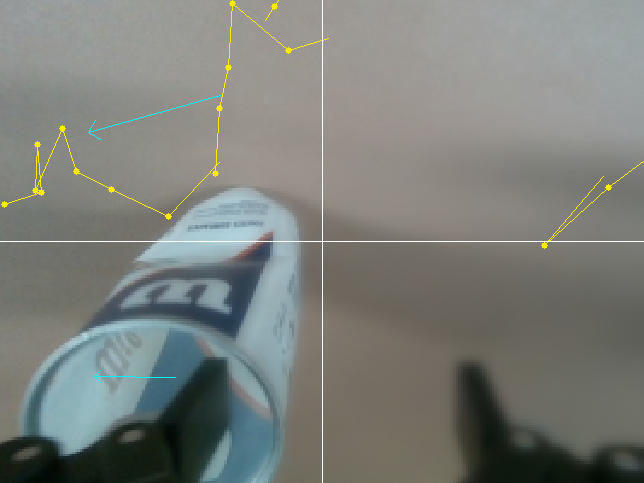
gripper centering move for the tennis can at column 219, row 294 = left: 42 mm, up: 32 mm
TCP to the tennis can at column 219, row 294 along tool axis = 10 mm
